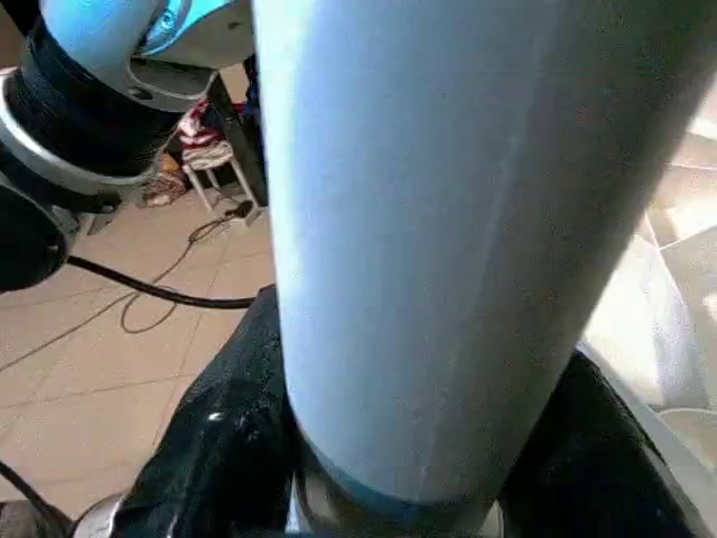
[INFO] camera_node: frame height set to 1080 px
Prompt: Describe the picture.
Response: A large pale grey cylinder fills the middle of the view between black gripper fingers, with part of a robot arm at the upper left and a tiled floor with cables and a stool behind.

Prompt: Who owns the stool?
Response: Can't tell from the photo.

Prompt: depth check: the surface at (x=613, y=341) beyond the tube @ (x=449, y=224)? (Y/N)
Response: Y

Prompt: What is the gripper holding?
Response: It appears to be holding a large, smooth, pale grey cylinder between its black fingers.

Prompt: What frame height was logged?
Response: The logged frame height was 1080 px.

